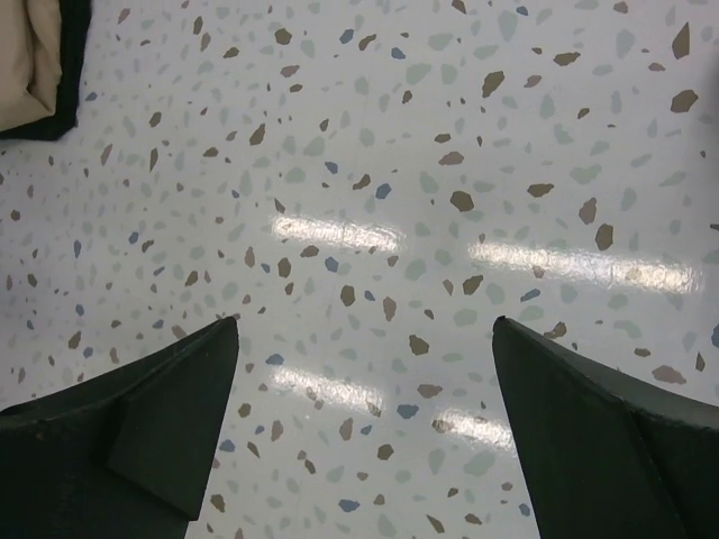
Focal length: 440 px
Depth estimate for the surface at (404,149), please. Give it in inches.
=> Somewhere near 15.4in.
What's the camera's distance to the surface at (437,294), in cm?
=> Somewhere near 37.4cm.
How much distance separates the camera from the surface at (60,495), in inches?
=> 2.5in.
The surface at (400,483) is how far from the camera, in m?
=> The surface at (400,483) sits about 0.375m away.
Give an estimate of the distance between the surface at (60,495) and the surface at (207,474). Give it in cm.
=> About 6.1cm.
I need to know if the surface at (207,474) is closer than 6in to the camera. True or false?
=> true
